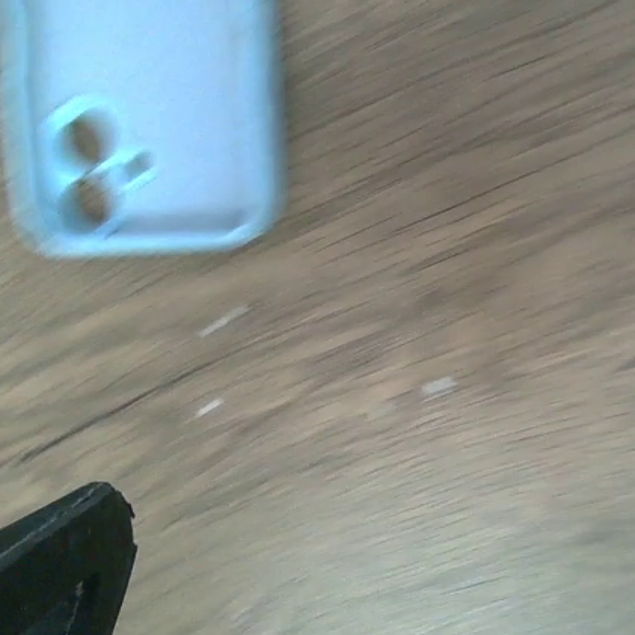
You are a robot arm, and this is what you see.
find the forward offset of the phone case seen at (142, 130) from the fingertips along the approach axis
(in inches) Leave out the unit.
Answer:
4.2
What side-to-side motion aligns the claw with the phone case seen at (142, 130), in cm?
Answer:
7.8 left
